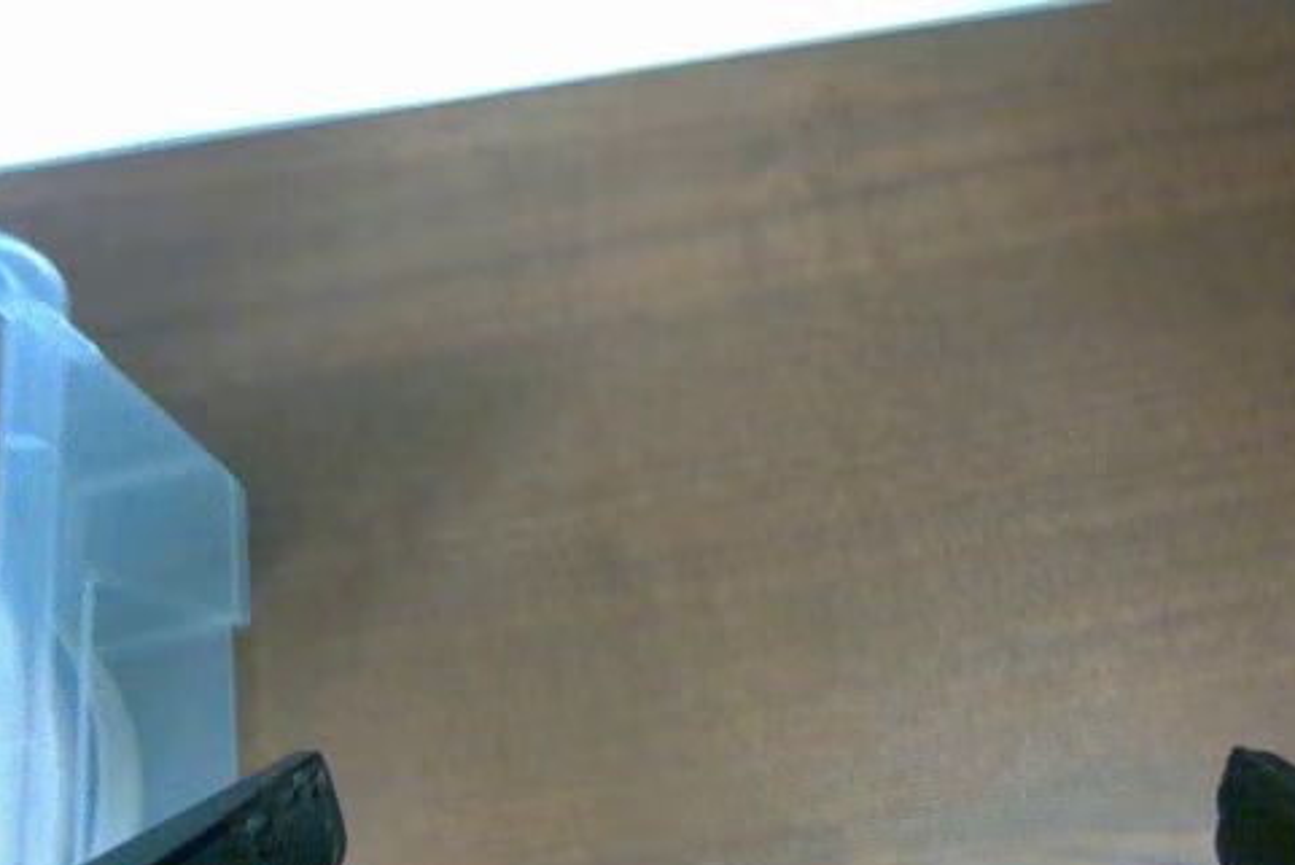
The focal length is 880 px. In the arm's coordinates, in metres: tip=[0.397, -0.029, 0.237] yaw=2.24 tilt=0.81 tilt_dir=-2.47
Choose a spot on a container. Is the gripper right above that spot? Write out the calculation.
Container: at (76, 510)
Spot straight below the gripper: (760, 826)
Error right in the image ≈ -0.200 m
Error up in the image ≈ 0.082 m
Image right, in the arm's axes = (cos(yaw), sin(yaw)) = (cos(2.24), sin(2.24)) = (-0.620, 0.784)
Image up, in the arm's axes = (-sin(yaw), cos(yaw)) = (-0.784, -0.620)
Move = error right * image right + error up * image up = -0.200 * (-0.620, 0.784) + 0.082 * (-0.784, -0.620) = (0.060, -0.208) m
Goal = tip + move = (0.397, -0.029) + (0.060, -0.208) = (0.457, -0.237) m
Length of the move = sqrt(0.060^2 + (-0.208)^2) = 0.216 m
Lined up (within 0.02 m)? 0.216 >= 0.02, so no
